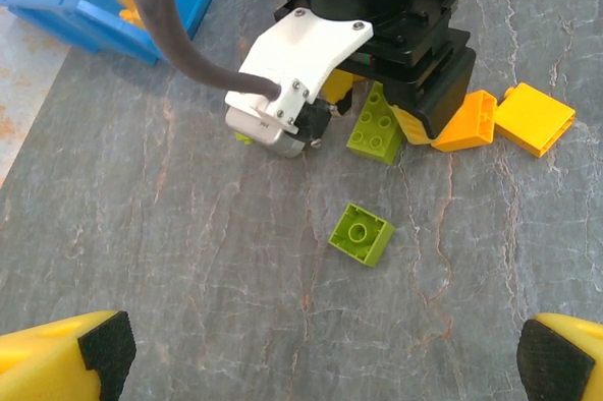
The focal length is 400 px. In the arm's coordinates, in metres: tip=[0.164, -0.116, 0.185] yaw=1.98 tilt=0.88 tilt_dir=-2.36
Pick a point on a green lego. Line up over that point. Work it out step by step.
Green lego: at (363, 233)
Going straight down, the gripper lands at: (450, 328)
Offset right in the picture: about -0.049 m
Offset up in the picture: about 0.061 m
Picture right, in the arm's axes = (cos(yaw), sin(yaw)) = (cos(1.98), sin(1.98)) = (-0.398, 0.917)
Picture up, in the arm's axes = (-sin(yaw), cos(yaw)) = (-0.917, -0.398)
Move = offset right * picture right + offset up * picture up = -0.049 * (-0.398, 0.917) + 0.061 * (-0.917, -0.398) = (-0.036, -0.069) m
New position = tip + move = (0.164, -0.116) + (-0.036, -0.069) = (0.128, -0.185) m
Distance to move = sqrt((-0.036)^2 + (-0.069)^2) = 0.078 m
Lined up before moving (within 0.02 m)? 0.078 >= 0.02, so no
